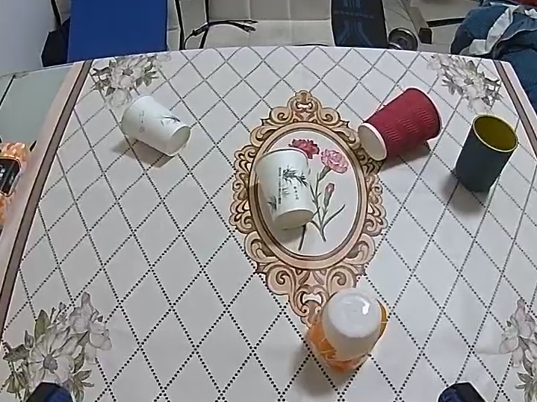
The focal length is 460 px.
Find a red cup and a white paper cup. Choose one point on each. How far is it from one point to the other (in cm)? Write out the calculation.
Red cup: at (405, 122), depth ≈ 63.3 cm
White paper cup: at (147, 122), depth ≈ 66.1 cm
Difference in the image plane ≈ 38.4 cm
Depth difference = 66.1 − 63.3 = 2.8 cm
Total distance = √(difference in the image plane² + depth difference²) = √(38.4² + 2.8²) = 38.5 cm
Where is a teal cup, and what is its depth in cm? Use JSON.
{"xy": [492, 142], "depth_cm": 60.0}
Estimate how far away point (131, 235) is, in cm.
63.3
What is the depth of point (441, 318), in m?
0.555
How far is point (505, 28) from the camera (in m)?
1.514
